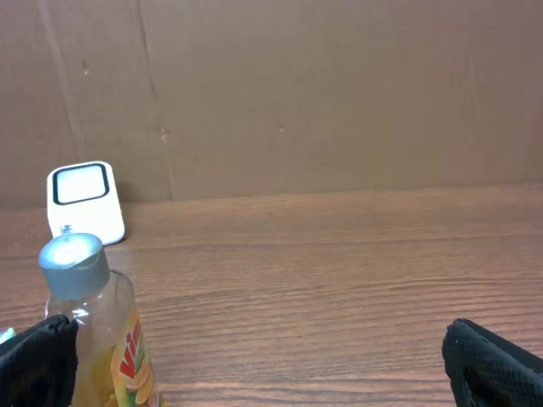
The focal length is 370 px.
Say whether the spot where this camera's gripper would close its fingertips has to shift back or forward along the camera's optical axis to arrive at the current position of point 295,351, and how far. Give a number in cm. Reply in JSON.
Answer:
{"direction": "forward", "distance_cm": 23.2}

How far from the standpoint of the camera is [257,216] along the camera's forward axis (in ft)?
1.877

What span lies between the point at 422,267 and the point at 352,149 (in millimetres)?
250

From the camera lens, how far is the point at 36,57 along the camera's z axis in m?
0.547

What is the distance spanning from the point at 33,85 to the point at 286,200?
43.9cm

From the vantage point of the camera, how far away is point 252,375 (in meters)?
0.306

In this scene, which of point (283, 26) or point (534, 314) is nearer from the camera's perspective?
point (534, 314)

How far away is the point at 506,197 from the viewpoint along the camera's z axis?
587 millimetres

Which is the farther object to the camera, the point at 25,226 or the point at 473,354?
the point at 25,226

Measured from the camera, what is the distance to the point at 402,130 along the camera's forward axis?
1.965 feet

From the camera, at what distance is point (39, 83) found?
1.848 feet

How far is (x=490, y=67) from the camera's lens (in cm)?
55.6

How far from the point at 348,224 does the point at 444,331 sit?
21.7 centimetres

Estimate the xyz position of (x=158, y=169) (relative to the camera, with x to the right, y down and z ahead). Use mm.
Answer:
(-192, -59, 626)

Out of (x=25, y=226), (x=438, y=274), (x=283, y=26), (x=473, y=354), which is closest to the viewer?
(x=473, y=354)

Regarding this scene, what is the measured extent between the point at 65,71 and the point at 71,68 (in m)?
0.012

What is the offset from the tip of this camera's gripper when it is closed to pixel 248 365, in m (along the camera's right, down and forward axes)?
(-0.019, 0.105, 0.219)

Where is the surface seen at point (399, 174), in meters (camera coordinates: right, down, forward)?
(0.222, -0.050, 0.633)

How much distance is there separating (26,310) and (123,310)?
27.6 cm

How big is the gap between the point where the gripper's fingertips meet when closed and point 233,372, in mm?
242

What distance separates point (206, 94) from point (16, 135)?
327 millimetres

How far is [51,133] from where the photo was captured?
1.965ft

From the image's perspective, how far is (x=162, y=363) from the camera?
1.055 feet

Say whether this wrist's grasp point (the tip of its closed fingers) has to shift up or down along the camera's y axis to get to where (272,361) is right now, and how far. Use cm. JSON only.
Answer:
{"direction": "down", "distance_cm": 10.2}

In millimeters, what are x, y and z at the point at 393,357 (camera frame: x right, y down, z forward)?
(104, 132, 314)

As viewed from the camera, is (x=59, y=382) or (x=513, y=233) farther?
(x=513, y=233)

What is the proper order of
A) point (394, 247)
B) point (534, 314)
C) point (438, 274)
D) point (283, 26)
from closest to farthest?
point (534, 314)
point (438, 274)
point (394, 247)
point (283, 26)
